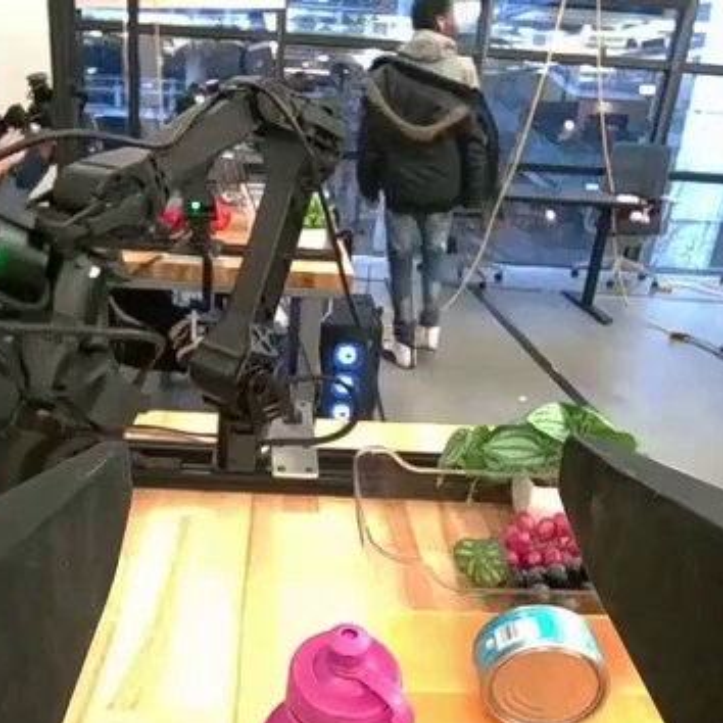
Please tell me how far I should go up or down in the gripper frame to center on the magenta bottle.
You need 15.5 centimeters down.

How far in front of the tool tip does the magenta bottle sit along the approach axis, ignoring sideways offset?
Approx. 9.5 centimeters.

